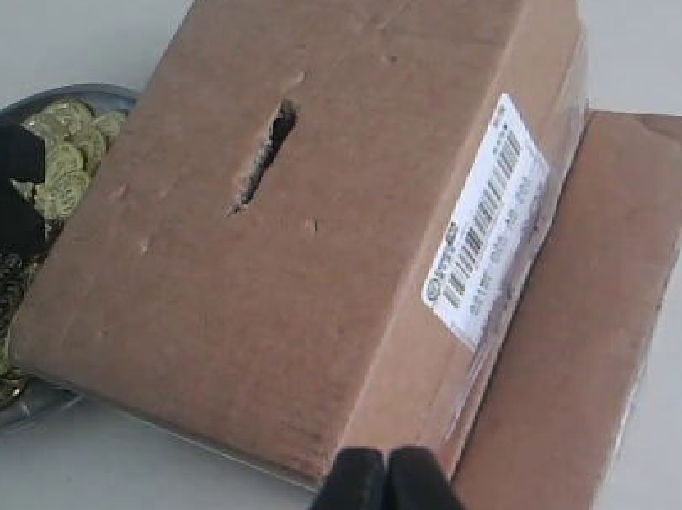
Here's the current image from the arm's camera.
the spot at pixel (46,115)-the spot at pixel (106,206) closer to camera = spot at pixel (106,206)
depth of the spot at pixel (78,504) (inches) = 14.7
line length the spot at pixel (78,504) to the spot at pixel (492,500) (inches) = 7.3
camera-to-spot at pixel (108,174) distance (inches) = 12.0
